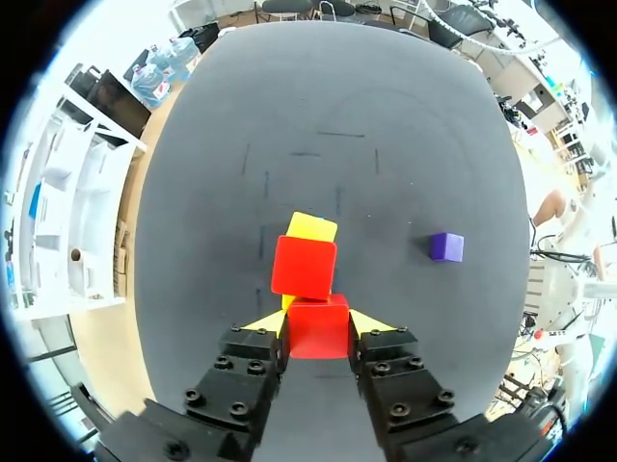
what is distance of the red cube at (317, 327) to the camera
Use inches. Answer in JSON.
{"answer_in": 4}

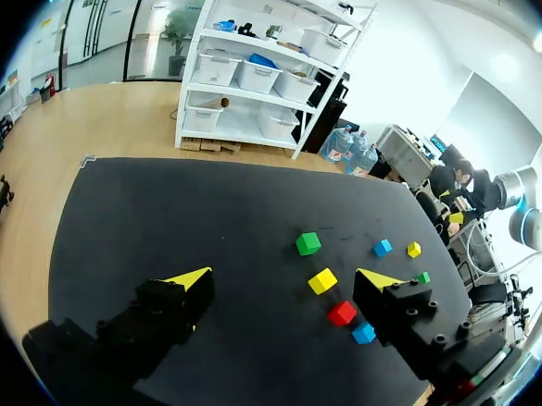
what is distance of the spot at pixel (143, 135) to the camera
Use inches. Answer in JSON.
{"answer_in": 54}

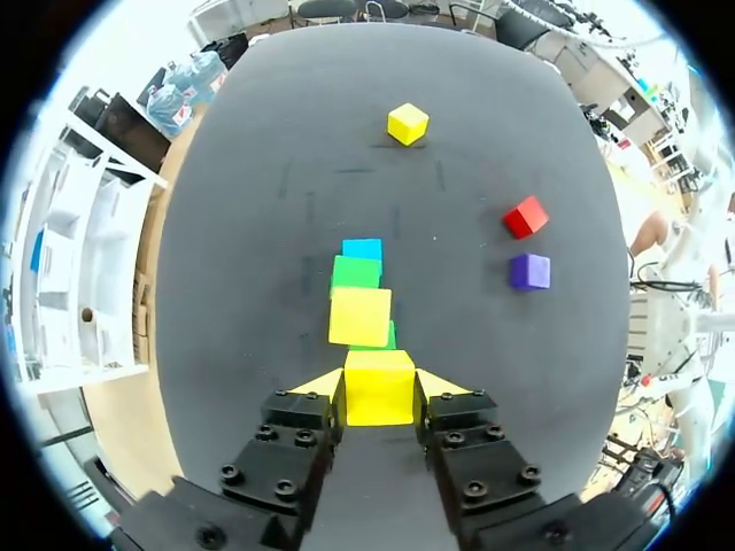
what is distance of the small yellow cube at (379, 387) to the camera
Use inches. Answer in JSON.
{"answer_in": 4}

